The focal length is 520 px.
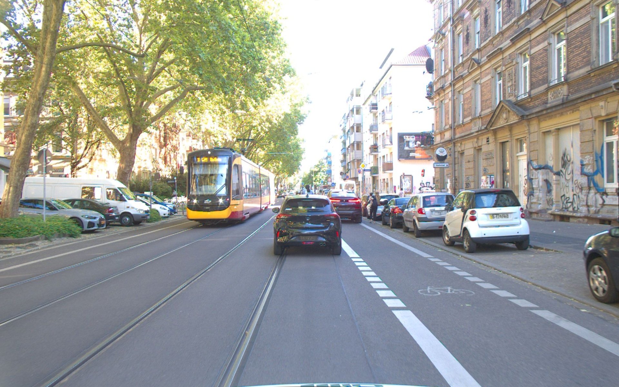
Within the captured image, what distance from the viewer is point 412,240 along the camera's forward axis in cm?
1719

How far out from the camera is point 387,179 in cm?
6242

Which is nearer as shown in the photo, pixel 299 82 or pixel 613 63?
pixel 613 63

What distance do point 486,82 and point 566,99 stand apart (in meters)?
9.13

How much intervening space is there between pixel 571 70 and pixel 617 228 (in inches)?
604

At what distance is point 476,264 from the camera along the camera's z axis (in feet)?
37.2

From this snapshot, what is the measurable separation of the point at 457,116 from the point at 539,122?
11599mm

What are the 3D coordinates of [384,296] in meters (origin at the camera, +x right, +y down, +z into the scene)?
(1.05, 1.51, 7.78)

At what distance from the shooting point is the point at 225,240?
667 inches

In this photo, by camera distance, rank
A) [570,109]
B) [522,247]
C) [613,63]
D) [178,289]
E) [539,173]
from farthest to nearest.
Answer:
[539,173] > [570,109] > [613,63] > [522,247] > [178,289]

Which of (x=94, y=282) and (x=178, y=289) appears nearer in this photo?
(x=178, y=289)

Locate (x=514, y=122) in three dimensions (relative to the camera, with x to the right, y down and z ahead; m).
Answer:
(9.56, -3.11, 24.91)

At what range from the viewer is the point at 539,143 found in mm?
22755

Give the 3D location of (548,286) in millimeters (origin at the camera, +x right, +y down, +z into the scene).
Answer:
(3845, 1496, 8540)

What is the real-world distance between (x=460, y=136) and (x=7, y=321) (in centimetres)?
2968

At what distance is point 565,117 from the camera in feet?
67.6

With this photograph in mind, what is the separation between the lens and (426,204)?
59.0 feet

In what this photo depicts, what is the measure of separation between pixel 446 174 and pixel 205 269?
29169 millimetres

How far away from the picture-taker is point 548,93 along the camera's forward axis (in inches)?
855

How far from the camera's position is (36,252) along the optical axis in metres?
15.9

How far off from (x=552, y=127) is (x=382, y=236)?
9131 millimetres

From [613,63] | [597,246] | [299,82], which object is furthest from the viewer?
[299,82]

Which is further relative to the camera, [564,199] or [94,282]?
[564,199]
